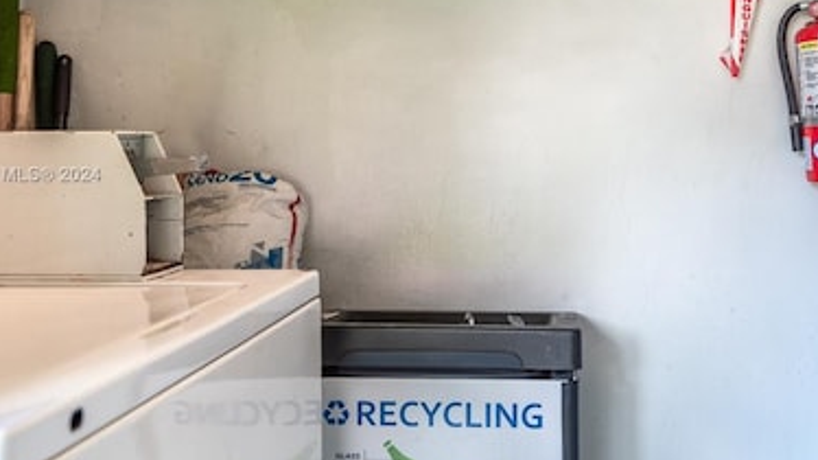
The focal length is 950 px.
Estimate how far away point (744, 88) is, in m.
1.89
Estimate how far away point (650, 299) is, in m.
1.90
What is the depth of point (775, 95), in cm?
188.8
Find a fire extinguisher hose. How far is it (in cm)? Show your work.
Position in the image: (790, 79)
Edges: (788, 7), (795, 152)
Span in pixels = sqrt((795 - 788)^2 + (152 - 7)^2) = 145 px
Physical span ≈ 28.3 cm
Distance = focal length * physical span / span in pixels = 950 * 28.3 / 145 = 185.4 cm
